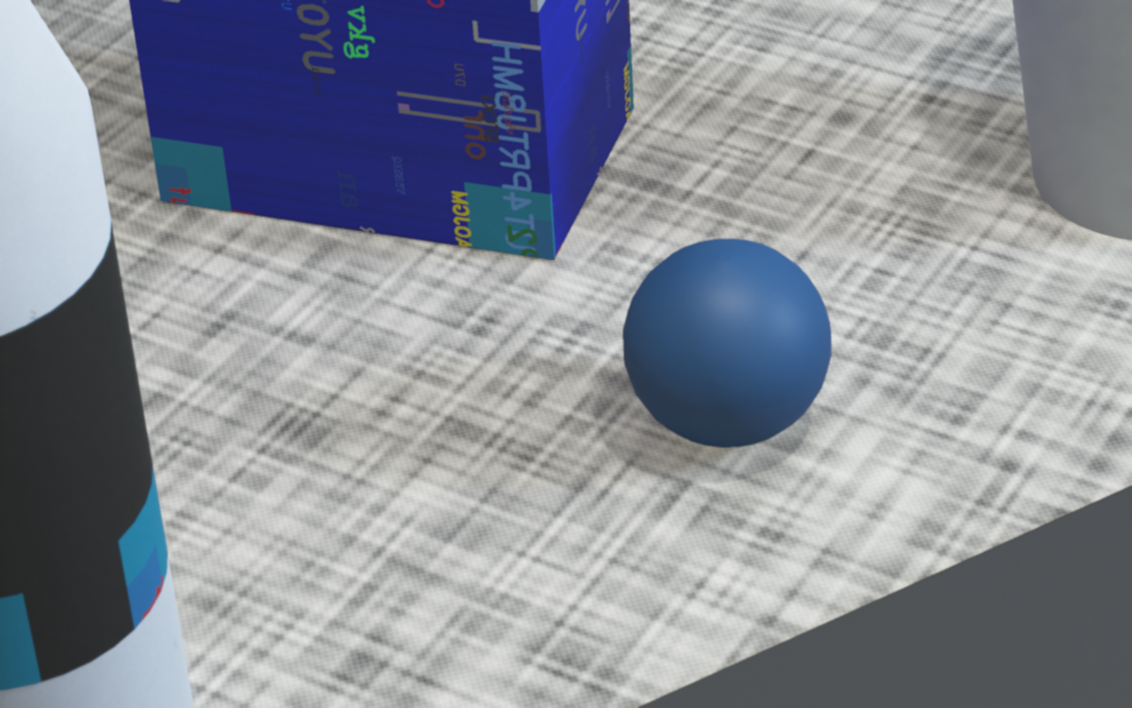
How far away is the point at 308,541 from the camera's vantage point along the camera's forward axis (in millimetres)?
645

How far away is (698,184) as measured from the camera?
0.735m

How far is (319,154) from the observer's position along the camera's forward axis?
0.716 metres

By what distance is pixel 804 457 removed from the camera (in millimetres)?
658

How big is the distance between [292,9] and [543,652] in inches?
6.40

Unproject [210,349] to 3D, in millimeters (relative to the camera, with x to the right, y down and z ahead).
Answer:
(-77, -1, 696)

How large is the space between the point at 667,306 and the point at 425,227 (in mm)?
98

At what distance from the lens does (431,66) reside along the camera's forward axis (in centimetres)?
69.1

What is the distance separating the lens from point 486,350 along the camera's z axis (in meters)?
0.691

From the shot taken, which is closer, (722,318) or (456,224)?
(722,318)

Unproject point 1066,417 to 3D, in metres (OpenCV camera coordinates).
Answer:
(0.104, 0.013, 0.664)

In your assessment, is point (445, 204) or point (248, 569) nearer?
point (248, 569)

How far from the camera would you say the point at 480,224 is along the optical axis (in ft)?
2.343

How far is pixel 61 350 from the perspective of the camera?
1.720ft

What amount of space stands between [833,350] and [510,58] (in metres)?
0.093

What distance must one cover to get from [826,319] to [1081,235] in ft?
0.302

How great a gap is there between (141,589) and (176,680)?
2.9 cm

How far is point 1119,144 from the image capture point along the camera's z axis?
69.1 centimetres

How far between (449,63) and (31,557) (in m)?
0.188

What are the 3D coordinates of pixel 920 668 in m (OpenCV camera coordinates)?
(0.065, 0.058, 0.591)

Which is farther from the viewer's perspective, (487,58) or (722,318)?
(487,58)
